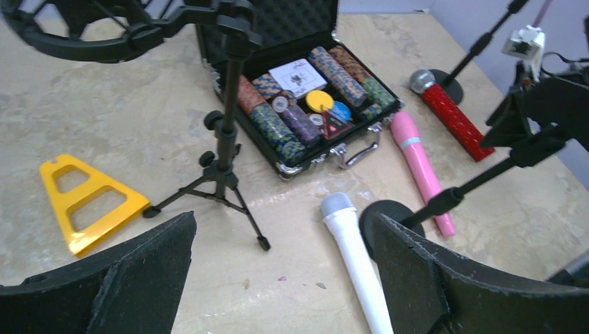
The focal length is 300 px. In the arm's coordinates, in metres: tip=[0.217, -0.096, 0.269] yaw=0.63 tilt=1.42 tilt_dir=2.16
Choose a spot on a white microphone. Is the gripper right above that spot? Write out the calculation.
White microphone: pixel (340, 213)
Going straight down, the gripper lands at: (236, 302)
Error right in the picture ≈ 0.124 m
Error up in the picture ≈ 0.109 m
Picture right, in the arm's axes = (cos(yaw), sin(yaw)) = (cos(0.63), sin(0.63)) = (0.808, 0.589)
Picture up, in the arm's axes = (-sin(yaw), cos(yaw)) = (-0.589, 0.808)
Move = error right × picture right + error up × picture up = 0.124 × (0.808, 0.589) + 0.109 × (-0.589, 0.808) = (0.036, 0.161) m
New position = tip + move = (0.217, -0.096) + (0.036, 0.161) = (0.253, 0.065) m
Distance to move = √(0.036² + 0.161²) = 0.165 m
Lined up (within 0.02 m)? 0.165 ≥ 0.02, so no
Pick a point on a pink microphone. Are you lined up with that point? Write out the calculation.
Pink microphone: pixel (403, 128)
Going straight down, the gripper lands at: (236, 302)
Error right in the picture ≈ 0.263 m
Error up in the picture ≈ 0.293 m
Picture right, in the arm's axes = (cos(yaw), sin(yaw)) = (cos(0.63), sin(0.63)) = (0.808, 0.589)
Picture up, in the arm's axes = (-sin(yaw), cos(yaw)) = (-0.589, 0.808)
Move = error right × picture right + error up × picture up = 0.263 × (0.808, 0.589) + 0.293 × (-0.589, 0.808) = (0.040, 0.392) m
New position = tip + move = (0.217, -0.096) + (0.040, 0.392) = (0.257, 0.296) m
Distance to move = √(0.040² + 0.392²) = 0.394 m
Lined up (within 0.02 m)? 0.394 ≥ 0.02, so no
